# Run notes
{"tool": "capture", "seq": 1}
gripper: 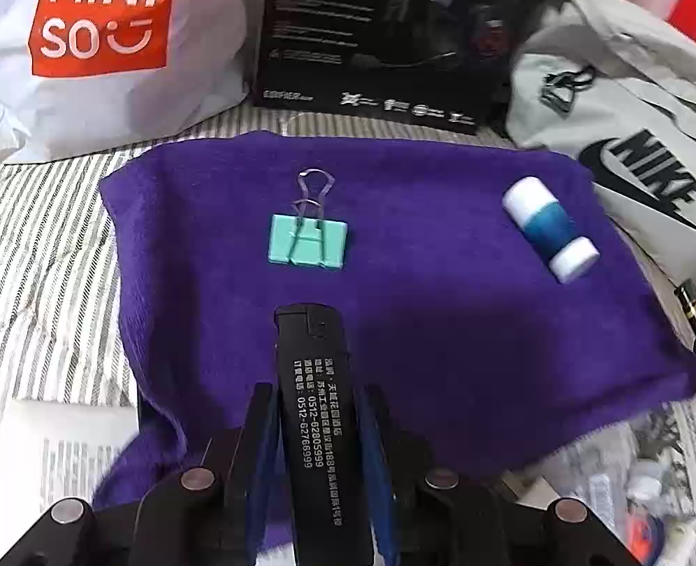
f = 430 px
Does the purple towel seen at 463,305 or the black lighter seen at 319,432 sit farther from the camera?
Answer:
the purple towel
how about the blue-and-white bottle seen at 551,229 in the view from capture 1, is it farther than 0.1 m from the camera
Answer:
yes
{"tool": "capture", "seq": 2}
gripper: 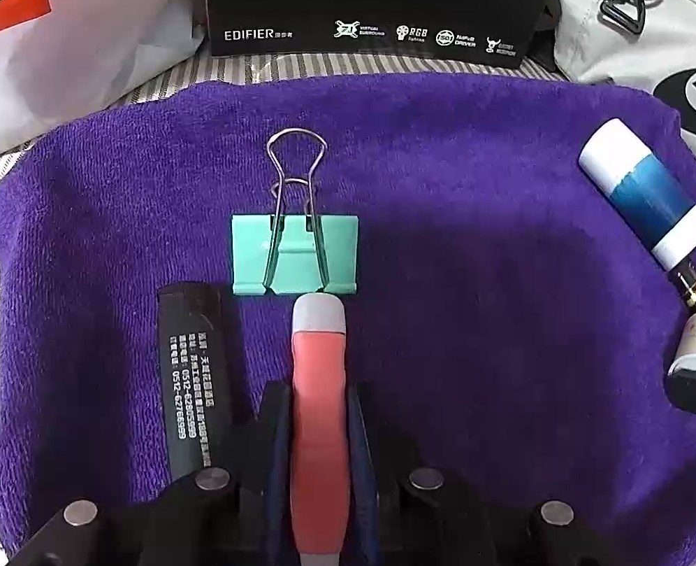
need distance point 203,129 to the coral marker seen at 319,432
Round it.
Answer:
0.12 m
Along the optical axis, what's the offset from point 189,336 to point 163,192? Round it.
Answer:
0.03 m
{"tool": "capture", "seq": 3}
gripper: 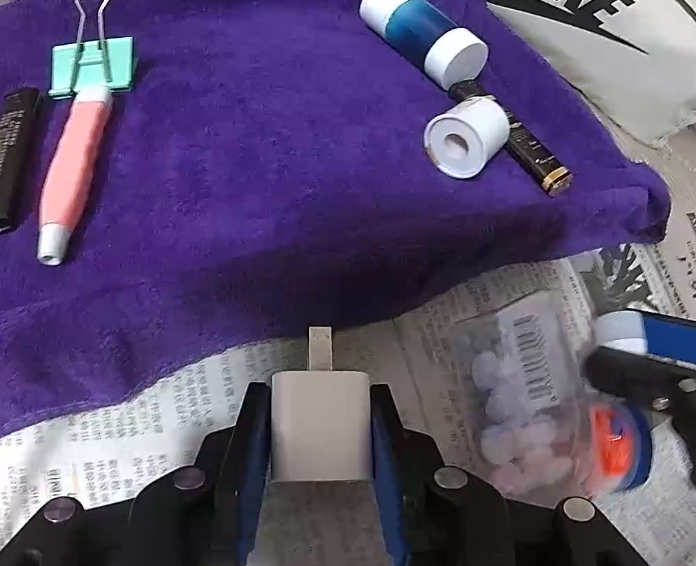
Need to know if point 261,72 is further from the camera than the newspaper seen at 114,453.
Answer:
yes
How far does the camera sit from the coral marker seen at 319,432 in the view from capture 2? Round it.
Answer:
0.11 m
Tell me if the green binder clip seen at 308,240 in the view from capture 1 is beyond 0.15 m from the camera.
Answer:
yes
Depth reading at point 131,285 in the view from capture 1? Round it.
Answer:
0.18 m
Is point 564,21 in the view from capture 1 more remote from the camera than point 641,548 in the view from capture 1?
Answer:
yes
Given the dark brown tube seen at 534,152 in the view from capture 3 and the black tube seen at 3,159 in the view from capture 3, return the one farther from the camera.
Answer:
the dark brown tube
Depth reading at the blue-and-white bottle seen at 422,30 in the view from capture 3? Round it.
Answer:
0.20 m
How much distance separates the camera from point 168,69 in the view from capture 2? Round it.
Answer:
0.21 m
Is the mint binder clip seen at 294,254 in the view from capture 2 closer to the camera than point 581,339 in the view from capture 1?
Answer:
yes
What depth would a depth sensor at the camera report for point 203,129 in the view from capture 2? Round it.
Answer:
0.15 m
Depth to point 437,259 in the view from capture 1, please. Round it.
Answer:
0.27 m
